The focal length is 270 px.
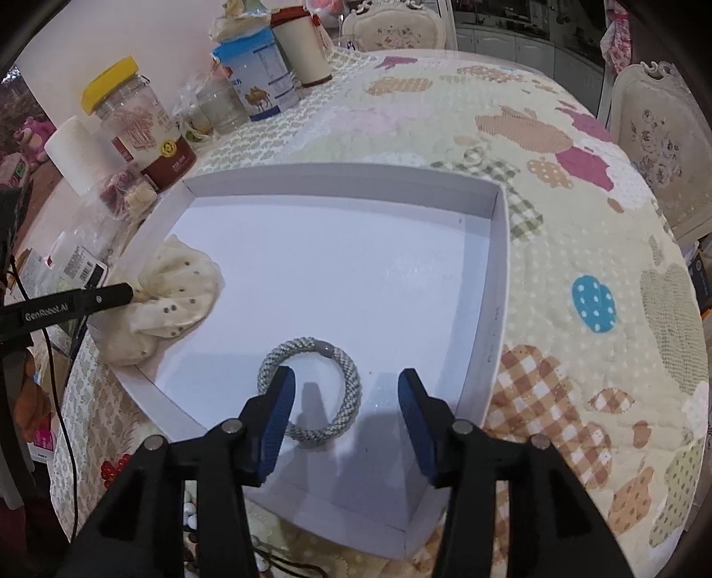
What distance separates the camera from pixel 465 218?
0.172 m

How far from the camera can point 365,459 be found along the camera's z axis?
0.391 feet

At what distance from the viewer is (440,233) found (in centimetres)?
17.1

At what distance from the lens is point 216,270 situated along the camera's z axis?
0.190 meters

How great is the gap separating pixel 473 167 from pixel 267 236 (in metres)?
0.188

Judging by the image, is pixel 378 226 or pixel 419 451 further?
pixel 378 226

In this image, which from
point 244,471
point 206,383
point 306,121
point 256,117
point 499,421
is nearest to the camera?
point 244,471

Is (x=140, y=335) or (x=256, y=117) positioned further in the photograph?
(x=256, y=117)

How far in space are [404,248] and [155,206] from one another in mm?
379

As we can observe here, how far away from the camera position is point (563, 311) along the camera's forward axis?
12.6 cm

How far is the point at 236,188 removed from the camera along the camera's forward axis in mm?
250

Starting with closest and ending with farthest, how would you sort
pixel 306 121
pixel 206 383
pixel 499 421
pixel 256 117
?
pixel 499 421, pixel 206 383, pixel 306 121, pixel 256 117

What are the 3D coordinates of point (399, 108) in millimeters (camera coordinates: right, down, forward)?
(74, -256, 283)

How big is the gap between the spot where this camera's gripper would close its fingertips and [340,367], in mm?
15

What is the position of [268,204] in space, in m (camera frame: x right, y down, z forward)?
(-0.069, -0.092, 0.233)

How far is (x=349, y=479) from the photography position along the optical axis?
11.6 cm

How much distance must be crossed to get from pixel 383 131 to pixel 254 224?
17.6 centimetres

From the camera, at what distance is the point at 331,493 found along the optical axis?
114mm

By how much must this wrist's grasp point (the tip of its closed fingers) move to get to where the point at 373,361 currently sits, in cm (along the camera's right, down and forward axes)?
(1.5, -0.6, 1.3)

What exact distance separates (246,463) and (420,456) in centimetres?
5.5

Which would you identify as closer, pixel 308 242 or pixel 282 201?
pixel 308 242

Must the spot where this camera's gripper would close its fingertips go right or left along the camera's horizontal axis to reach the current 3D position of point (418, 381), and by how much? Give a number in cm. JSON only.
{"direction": "right", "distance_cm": 2.9}

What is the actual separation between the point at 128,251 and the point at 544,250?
38.8 cm

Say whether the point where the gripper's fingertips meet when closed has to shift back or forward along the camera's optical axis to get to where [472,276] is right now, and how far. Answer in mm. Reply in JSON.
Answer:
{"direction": "forward", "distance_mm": 22}

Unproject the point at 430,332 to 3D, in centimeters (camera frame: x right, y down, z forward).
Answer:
(4.7, 1.5, 14.2)

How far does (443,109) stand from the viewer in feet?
0.864

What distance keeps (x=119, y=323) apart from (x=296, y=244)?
0.159 meters
